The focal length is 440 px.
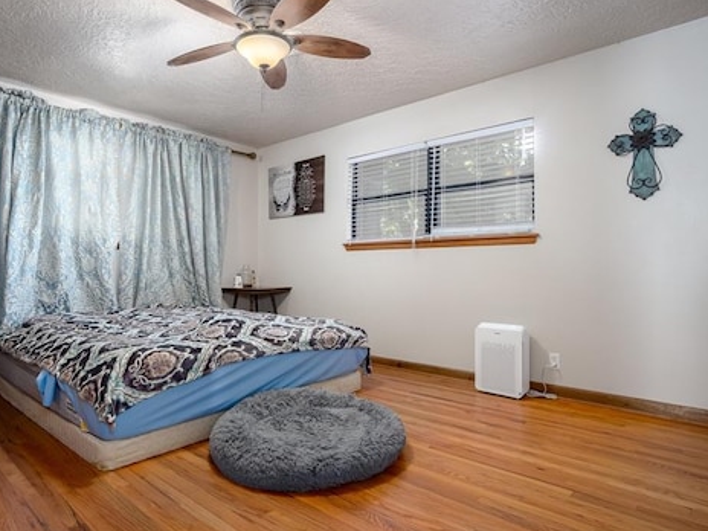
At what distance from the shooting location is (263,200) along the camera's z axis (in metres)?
5.23

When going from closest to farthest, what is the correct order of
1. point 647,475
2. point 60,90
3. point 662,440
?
point 647,475, point 662,440, point 60,90

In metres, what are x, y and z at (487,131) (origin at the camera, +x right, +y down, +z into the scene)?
(1.04, -1.05, 3.56)

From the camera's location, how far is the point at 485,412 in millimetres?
2823

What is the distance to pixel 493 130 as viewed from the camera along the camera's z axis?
3.53 meters

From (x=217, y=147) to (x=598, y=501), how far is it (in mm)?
4331

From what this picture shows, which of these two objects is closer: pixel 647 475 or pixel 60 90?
pixel 647 475

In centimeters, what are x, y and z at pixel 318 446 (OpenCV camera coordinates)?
(-16, 78, 190)

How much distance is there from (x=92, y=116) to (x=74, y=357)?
2.45 meters

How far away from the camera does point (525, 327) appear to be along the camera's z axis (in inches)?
132

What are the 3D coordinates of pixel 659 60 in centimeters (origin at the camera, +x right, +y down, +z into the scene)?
(188, -127, 288)

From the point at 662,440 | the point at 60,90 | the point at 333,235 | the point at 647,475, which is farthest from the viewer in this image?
the point at 333,235

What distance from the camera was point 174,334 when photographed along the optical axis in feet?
8.55

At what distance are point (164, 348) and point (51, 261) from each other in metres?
2.03

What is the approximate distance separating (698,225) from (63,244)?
444 centimetres

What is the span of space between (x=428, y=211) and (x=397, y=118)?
0.93 meters

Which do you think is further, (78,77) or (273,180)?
(273,180)

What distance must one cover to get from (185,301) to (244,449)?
277cm

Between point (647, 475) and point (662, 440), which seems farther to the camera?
point (662, 440)

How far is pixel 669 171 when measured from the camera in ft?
9.33

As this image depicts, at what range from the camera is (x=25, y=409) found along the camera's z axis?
8.35 ft

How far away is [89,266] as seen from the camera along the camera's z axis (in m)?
3.64

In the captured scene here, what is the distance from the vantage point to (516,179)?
3.44 meters
